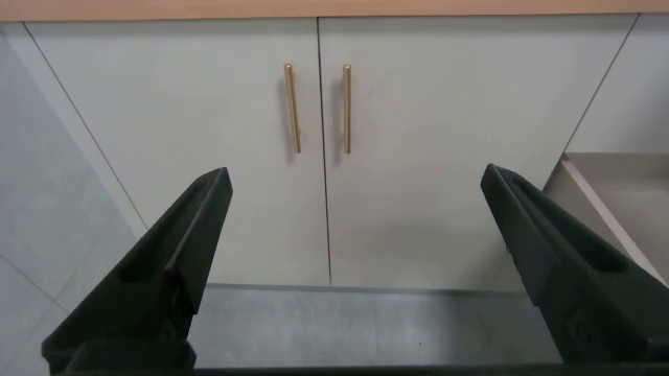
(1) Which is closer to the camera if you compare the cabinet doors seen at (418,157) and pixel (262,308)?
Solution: The cabinet doors seen at (418,157).
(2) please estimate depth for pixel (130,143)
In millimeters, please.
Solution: 578 millimeters.
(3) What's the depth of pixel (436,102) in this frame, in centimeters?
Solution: 50.7 centimeters.
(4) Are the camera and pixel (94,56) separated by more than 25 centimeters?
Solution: Yes.
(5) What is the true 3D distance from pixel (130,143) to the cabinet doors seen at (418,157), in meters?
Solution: 0.492 meters.
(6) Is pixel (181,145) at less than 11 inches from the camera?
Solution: No.
